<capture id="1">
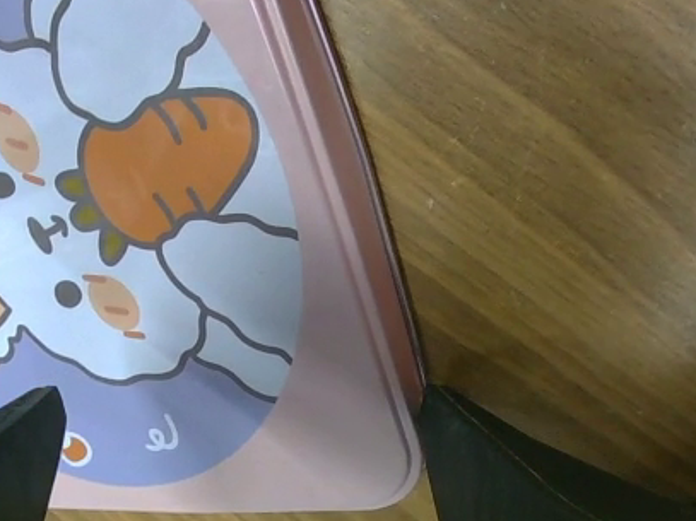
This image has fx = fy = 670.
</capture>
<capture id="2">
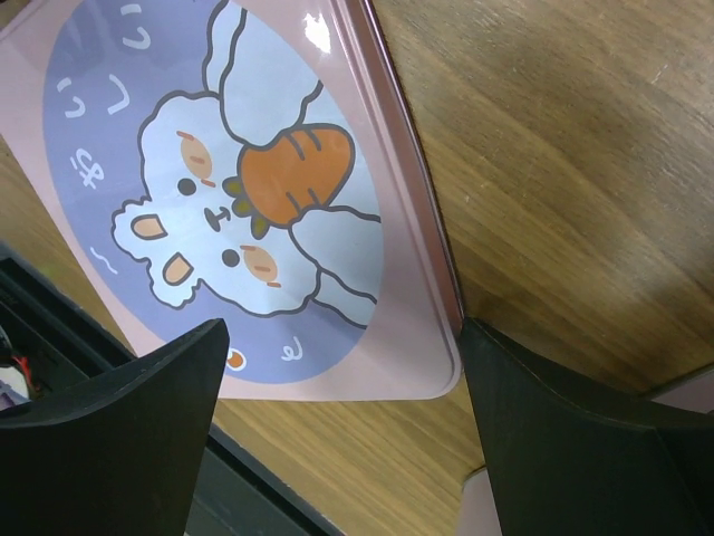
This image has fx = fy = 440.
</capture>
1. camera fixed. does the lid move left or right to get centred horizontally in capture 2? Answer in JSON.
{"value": "right"}
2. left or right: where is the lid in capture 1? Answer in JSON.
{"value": "left"}
